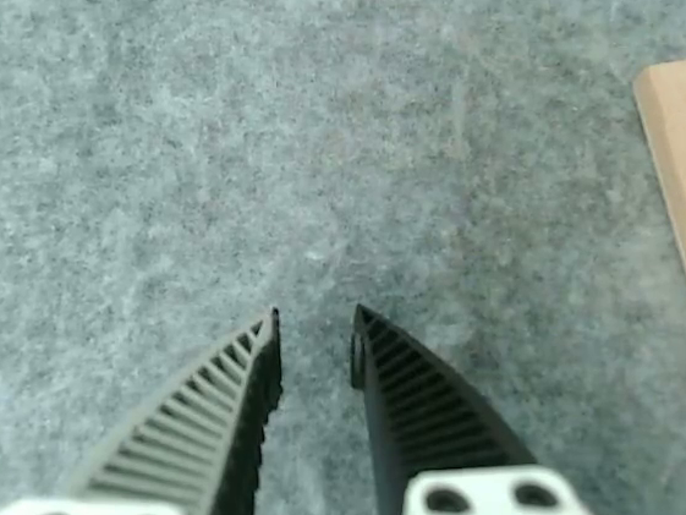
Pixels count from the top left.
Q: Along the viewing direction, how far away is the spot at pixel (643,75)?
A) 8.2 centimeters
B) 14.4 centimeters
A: B
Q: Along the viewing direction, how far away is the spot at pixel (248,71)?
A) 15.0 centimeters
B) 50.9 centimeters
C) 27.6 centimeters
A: A
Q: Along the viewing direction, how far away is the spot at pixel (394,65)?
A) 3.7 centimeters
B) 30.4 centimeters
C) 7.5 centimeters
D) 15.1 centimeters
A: D
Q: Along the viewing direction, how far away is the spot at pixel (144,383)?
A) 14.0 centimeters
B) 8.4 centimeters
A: A
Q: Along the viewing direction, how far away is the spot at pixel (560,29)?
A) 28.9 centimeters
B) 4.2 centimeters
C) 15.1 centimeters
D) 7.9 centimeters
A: C
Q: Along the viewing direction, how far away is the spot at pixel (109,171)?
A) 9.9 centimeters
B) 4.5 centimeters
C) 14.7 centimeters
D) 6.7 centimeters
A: C
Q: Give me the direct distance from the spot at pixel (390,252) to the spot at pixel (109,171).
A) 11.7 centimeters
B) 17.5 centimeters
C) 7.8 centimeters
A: C
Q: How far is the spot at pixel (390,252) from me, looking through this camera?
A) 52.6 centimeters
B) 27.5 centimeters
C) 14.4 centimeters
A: C
